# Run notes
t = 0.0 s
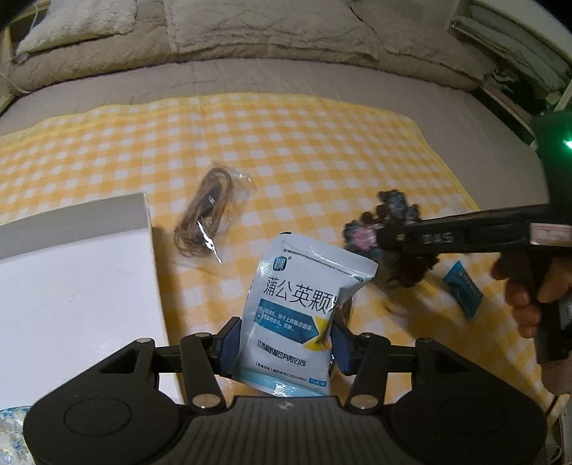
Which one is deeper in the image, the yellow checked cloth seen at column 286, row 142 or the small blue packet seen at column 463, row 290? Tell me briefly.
the yellow checked cloth
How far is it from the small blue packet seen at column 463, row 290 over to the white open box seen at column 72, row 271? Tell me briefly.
About 43.5cm.
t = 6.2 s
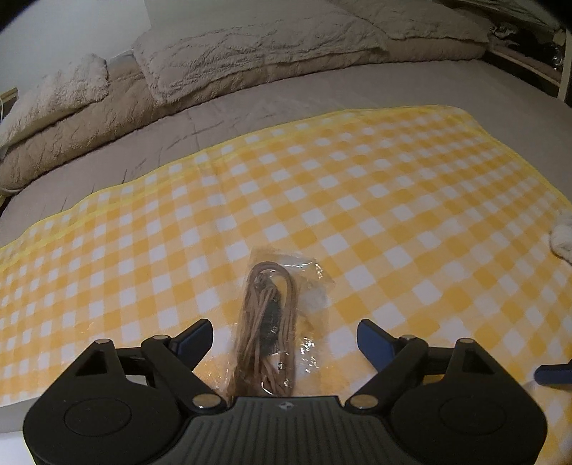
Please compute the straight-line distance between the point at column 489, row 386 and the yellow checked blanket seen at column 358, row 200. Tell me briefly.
Close to 22.0cm.
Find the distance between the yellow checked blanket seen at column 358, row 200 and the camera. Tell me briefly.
Its depth is about 25.0cm.
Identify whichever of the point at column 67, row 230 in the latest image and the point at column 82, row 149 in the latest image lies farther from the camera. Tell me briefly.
the point at column 82, row 149 in the latest image
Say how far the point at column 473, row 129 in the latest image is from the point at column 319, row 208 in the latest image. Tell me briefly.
It comes to 36.0cm.
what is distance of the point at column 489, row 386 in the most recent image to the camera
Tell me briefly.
Around 5.0cm.
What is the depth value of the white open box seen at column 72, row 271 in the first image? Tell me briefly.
Roughly 20.3cm.
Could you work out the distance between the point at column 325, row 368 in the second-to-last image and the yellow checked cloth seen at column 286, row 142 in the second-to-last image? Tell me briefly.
approx 34.0cm
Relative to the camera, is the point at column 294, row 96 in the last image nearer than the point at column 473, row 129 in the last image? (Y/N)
N
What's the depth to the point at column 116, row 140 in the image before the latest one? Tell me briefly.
I'd say 32.1cm.
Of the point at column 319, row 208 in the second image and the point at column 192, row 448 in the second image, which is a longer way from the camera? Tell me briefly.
The point at column 319, row 208 in the second image.
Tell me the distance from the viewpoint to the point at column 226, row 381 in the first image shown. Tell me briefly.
It's 19.1cm away.
